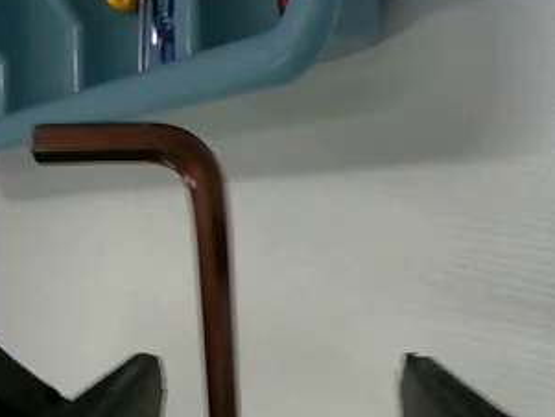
the spot at pixel (454, 178) depth - 31.2 cm
the spot at pixel (10, 323) depth - 66.5 cm
the spot at pixel (528, 124) depth - 28.8 cm
the spot at pixel (531, 406) depth - 28.0 cm
the spot at pixel (375, 82) depth - 34.7 cm
the spot at pixel (321, 253) depth - 37.0 cm
